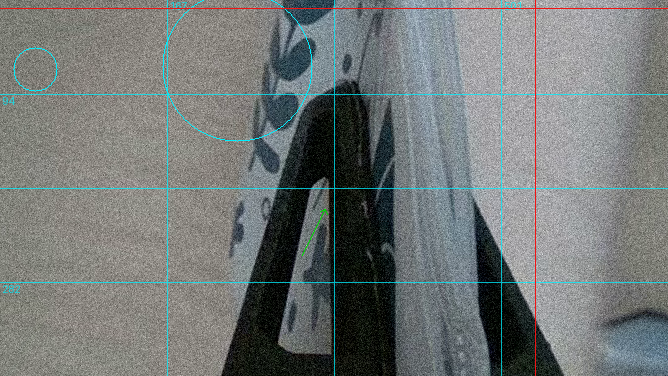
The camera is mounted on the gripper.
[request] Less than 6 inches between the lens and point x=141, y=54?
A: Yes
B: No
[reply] B
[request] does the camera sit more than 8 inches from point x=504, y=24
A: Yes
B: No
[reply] A
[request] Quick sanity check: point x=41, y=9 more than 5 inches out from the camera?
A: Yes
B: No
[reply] A
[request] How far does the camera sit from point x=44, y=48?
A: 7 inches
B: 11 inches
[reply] B
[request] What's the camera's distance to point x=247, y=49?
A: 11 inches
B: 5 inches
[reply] A
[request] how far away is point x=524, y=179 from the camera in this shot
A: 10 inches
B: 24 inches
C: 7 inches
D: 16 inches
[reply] A
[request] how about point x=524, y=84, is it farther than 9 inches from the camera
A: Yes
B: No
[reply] A
